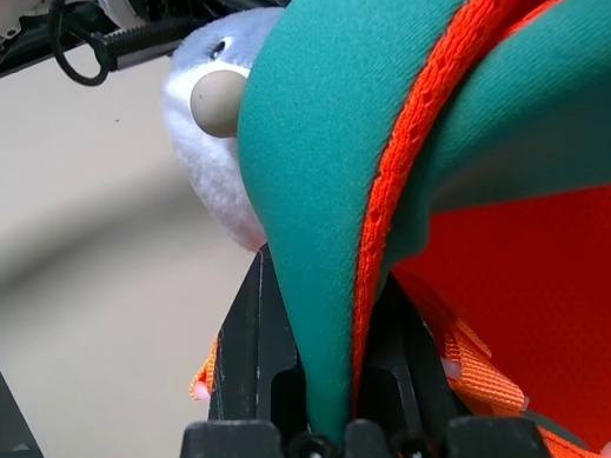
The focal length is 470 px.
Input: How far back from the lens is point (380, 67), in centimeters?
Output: around 6.5 centimeters
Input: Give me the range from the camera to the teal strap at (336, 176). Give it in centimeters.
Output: around 6.9 centimeters
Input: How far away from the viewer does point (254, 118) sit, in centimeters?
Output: around 8.2 centimeters
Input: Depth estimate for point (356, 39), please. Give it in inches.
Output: around 2.7 inches
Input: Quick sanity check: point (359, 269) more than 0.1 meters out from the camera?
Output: nope
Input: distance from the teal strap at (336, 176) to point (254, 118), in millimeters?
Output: around 22 millimeters
